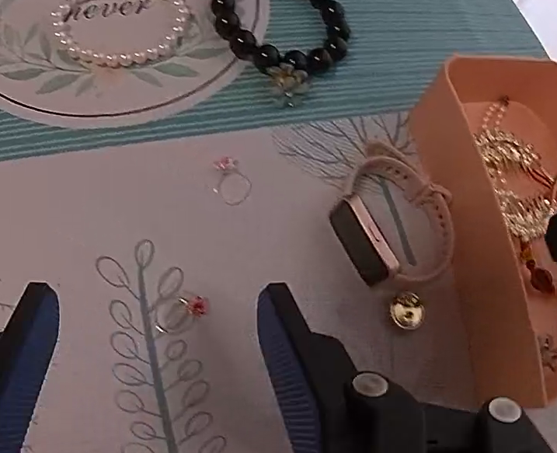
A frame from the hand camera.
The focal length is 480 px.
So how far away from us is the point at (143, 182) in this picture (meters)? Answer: Roughly 0.217 m.
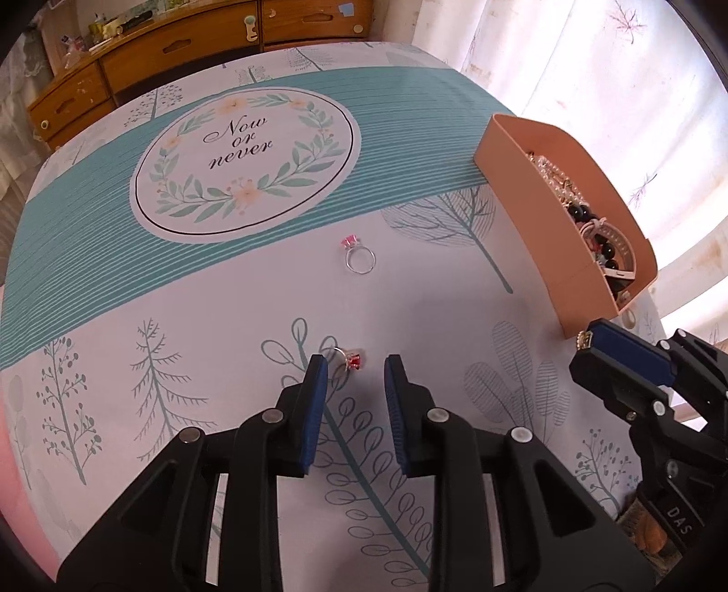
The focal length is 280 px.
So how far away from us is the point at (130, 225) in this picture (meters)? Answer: Roughly 0.156 m.
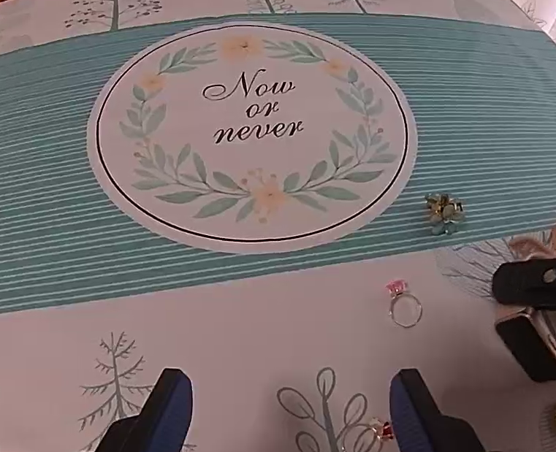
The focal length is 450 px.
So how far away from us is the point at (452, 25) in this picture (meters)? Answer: Roughly 0.366 m.
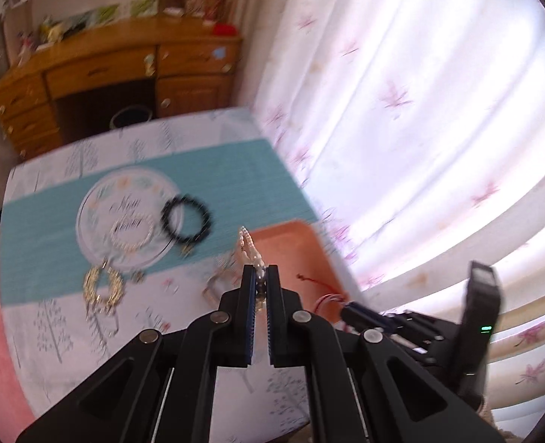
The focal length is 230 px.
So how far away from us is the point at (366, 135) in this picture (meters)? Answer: Roughly 0.396 m.
